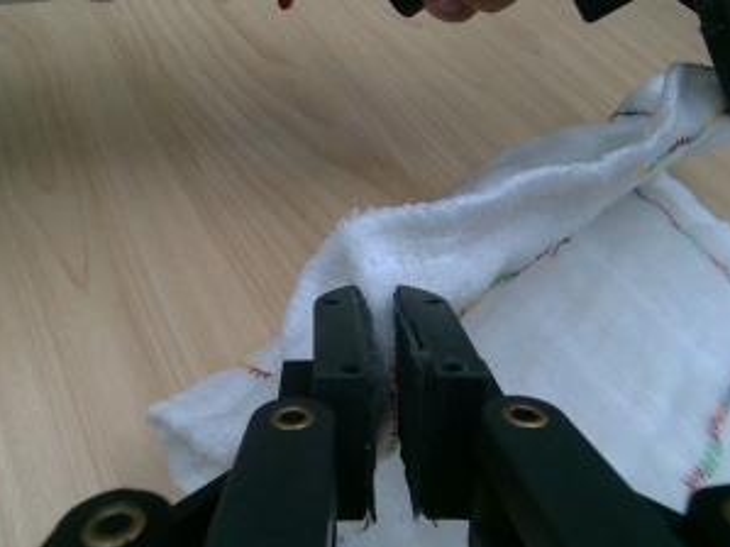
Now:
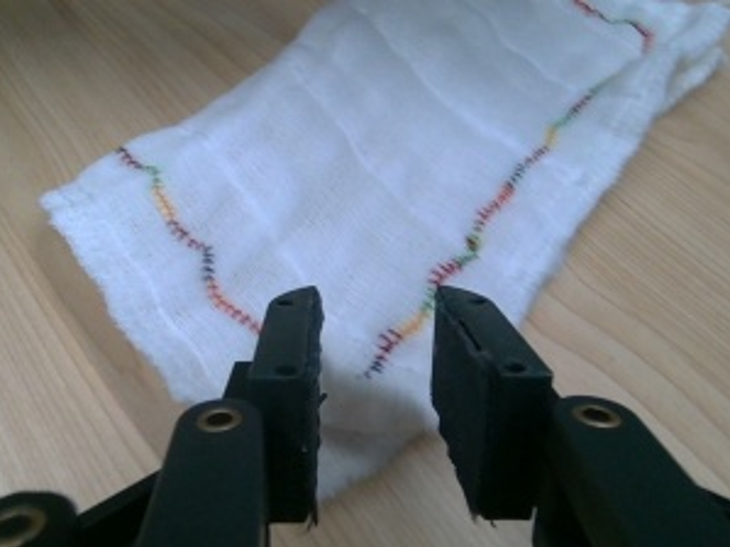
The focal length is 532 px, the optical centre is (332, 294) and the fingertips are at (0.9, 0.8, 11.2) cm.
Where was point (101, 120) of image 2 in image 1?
[223, 346]
